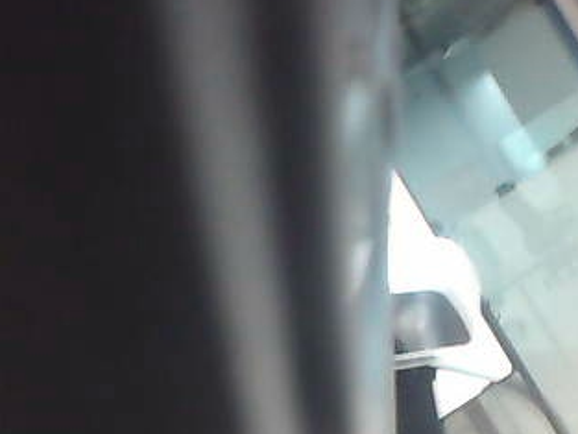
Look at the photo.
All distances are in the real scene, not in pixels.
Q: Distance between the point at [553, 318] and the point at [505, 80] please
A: Around 0.98 metres, point to point.
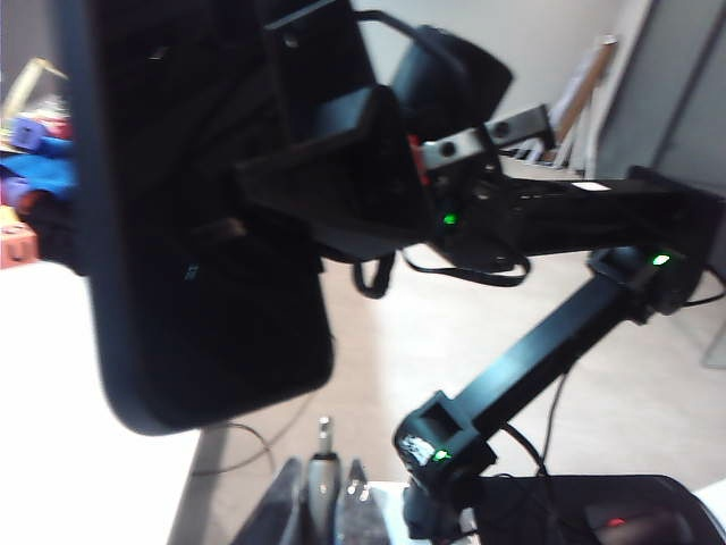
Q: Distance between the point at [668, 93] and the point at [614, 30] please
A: Around 0.94 metres, point to point.
